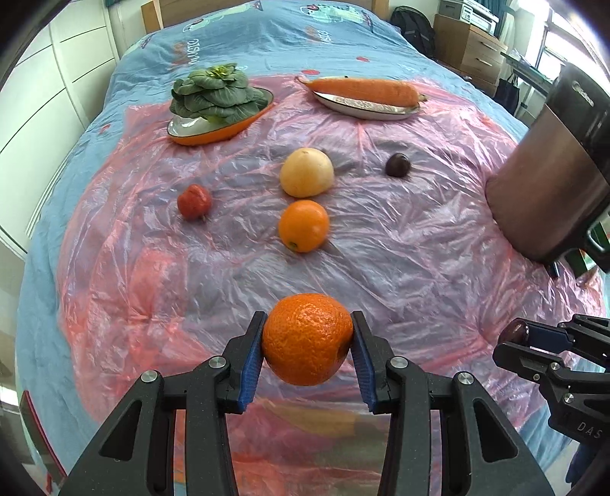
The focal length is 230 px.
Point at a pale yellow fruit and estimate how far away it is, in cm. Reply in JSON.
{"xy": [306, 173], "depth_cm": 20.1}
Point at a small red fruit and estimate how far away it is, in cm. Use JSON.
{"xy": [193, 201], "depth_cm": 19.2}
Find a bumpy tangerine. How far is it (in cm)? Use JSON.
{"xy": [307, 338], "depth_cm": 8.8}
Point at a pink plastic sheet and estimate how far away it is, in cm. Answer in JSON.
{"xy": [400, 244], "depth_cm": 18.6}
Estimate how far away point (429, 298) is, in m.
0.17
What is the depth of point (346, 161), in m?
0.24
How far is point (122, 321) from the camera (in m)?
0.14
